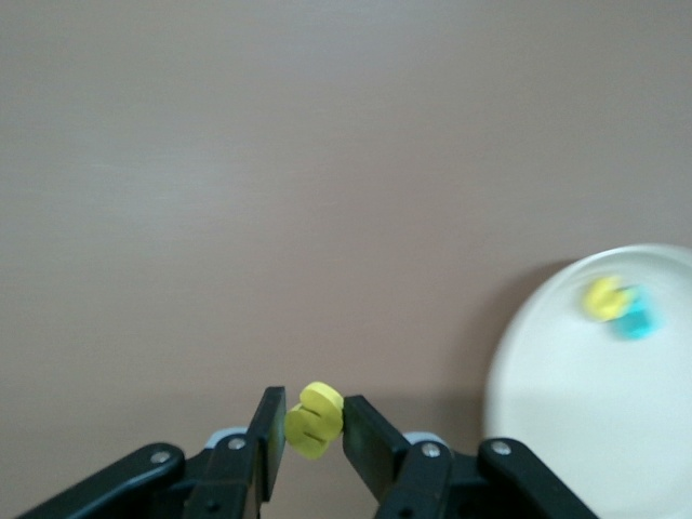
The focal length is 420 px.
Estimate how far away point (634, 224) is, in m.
0.276
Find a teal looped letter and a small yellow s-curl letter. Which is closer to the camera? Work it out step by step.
Teal looped letter: at (638, 320), depth ≈ 26.2 cm
Small yellow s-curl letter: at (314, 418), depth ≈ 14.2 cm
Compare the depths: 14.2 < 26.2
Answer: small yellow s-curl letter
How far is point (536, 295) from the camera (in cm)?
24.1
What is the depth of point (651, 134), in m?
0.282
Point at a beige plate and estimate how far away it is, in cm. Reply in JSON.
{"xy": [561, 431], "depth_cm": 25.4}
